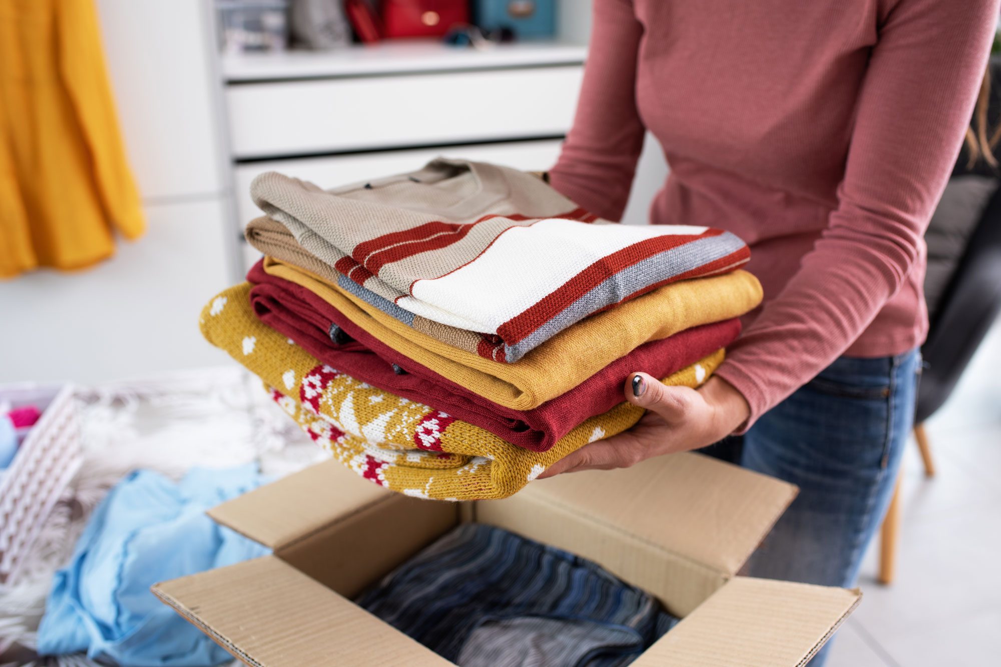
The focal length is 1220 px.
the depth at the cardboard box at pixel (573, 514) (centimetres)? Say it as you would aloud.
Ninety-seven centimetres
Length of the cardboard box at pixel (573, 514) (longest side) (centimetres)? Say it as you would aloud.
Fifty-three centimetres
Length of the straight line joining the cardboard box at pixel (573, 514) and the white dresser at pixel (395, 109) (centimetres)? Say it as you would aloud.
One hundred thirty-one centimetres
